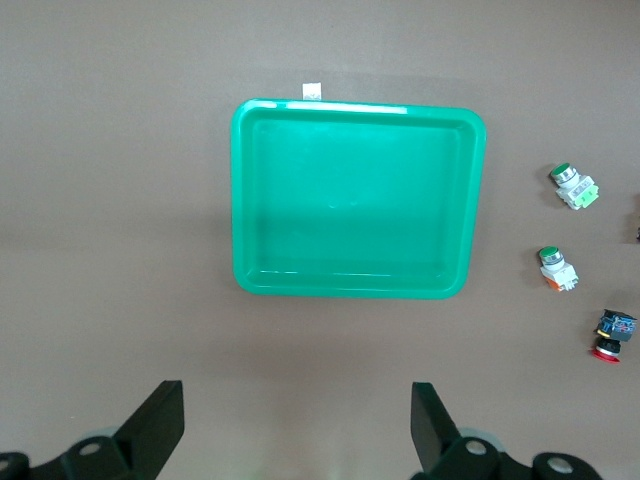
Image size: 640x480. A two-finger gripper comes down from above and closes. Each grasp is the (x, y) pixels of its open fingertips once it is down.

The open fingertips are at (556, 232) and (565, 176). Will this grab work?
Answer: No

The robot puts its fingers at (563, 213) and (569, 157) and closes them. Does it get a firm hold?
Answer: Yes

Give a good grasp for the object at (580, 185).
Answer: [[552, 198], [586, 170]]

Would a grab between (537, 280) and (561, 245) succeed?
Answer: Yes

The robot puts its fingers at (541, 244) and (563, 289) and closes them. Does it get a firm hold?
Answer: Yes

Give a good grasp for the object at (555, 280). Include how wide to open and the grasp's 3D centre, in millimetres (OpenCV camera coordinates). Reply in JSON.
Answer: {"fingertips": [[535, 276], [568, 258]], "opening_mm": 54, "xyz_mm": [342, 34, 575]}

